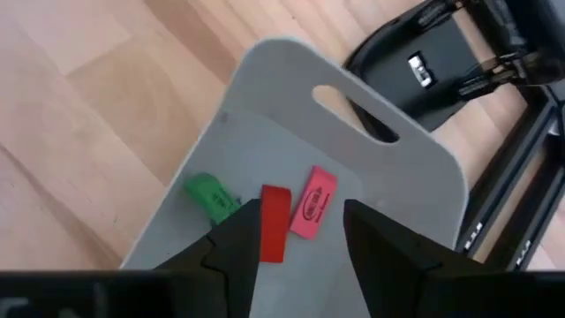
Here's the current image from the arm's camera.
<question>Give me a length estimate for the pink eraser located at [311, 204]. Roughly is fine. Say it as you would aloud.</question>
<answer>five centimetres</answer>
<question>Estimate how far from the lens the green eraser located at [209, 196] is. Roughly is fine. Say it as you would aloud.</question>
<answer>seventeen centimetres</answer>
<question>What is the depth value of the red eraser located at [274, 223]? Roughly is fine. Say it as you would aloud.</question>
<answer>eighteen centimetres</answer>
